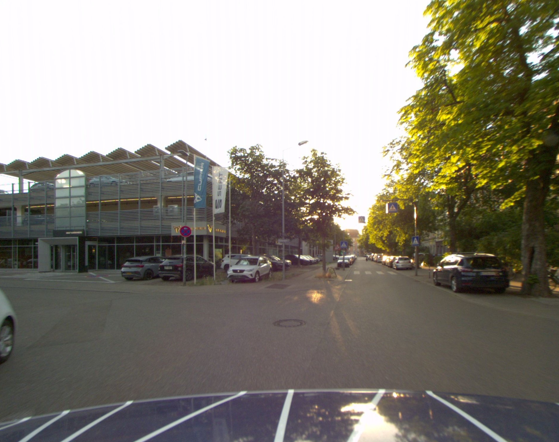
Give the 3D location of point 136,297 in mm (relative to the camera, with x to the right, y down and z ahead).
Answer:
(-5780, 3128, 10933)

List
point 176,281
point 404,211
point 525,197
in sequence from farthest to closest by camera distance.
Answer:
point 404,211 > point 176,281 > point 525,197

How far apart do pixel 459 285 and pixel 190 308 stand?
10489mm

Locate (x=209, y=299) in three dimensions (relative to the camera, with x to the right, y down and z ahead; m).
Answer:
(-2.78, 3.17, 10.68)

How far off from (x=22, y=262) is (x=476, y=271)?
127 feet

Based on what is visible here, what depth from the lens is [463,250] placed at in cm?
2176

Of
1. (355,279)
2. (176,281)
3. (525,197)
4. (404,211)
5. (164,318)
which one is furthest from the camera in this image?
(404,211)

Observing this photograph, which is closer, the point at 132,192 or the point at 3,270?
the point at 132,192

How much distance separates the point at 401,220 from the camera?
95.4 feet

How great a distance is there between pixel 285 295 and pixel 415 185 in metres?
13.9

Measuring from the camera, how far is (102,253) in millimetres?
25855

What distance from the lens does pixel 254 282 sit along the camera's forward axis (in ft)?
49.1

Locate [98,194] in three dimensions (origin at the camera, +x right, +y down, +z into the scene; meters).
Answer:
(-16.52, -2.25, 26.02)

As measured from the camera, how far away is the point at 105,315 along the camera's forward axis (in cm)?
766

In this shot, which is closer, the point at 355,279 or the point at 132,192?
the point at 355,279

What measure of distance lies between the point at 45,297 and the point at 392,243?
49.5 metres

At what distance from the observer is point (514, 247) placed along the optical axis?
49.8 ft

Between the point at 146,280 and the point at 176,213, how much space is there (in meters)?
7.19

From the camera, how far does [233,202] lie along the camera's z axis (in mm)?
20891

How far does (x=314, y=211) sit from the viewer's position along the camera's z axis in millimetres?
20830

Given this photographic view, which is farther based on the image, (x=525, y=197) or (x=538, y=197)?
(x=525, y=197)

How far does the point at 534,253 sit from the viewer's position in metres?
9.79

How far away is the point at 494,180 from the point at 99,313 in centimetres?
1503
